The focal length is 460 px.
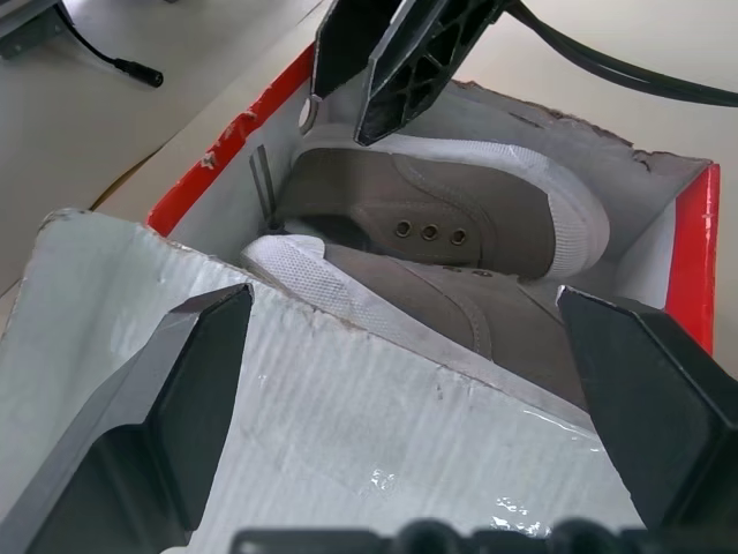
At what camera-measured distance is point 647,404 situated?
0.239ft

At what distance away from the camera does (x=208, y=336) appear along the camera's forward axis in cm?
7.6

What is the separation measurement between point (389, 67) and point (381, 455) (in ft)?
0.45

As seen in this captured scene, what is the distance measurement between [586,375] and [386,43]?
0.13 metres

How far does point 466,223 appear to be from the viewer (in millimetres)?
196

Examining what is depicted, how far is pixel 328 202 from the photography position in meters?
0.20

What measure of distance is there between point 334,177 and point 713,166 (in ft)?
0.52

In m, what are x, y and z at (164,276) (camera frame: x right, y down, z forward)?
(-0.063, -0.001, 0.142)

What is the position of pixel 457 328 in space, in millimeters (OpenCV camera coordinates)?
(33, 18, 162)

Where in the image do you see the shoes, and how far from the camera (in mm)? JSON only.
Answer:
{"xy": [461, 225], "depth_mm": 197}

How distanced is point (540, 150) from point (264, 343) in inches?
5.80

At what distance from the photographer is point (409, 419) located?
0.13 metres

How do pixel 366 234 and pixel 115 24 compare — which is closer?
pixel 366 234

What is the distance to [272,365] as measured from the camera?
137 millimetres

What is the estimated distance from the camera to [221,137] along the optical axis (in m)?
0.18

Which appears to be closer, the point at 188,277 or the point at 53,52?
the point at 188,277

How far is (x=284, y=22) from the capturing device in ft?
1.17
